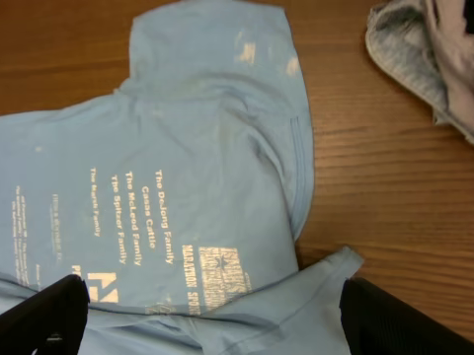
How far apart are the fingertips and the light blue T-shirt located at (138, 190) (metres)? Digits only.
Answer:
0.314
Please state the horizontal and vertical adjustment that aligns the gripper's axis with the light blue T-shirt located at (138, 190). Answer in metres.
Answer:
0.094 left; 0.109 down
